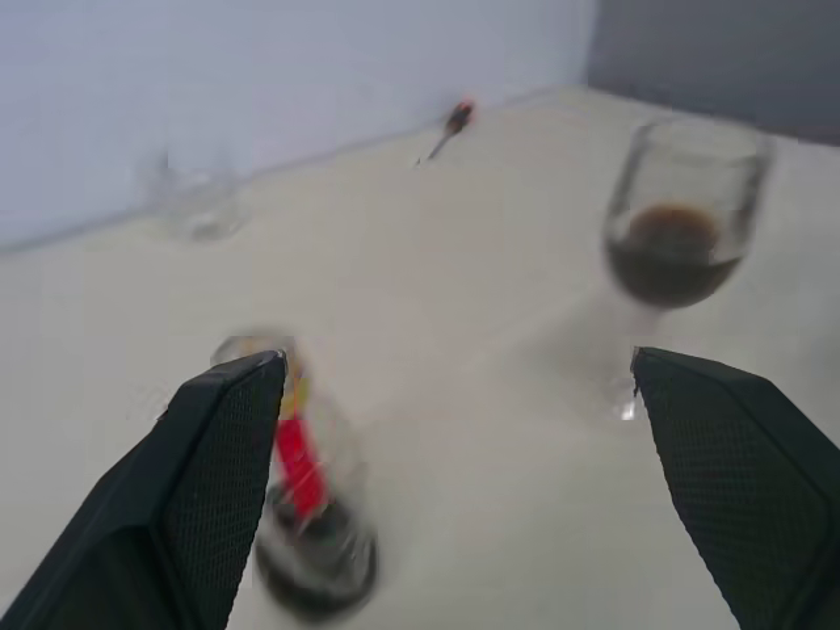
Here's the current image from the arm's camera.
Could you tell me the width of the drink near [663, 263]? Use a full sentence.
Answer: Side to side, the width of the drink near [663, 263] is about 5.5 cm.
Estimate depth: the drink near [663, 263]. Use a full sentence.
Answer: The drink near [663, 263] is at a depth of 26.4 cm.
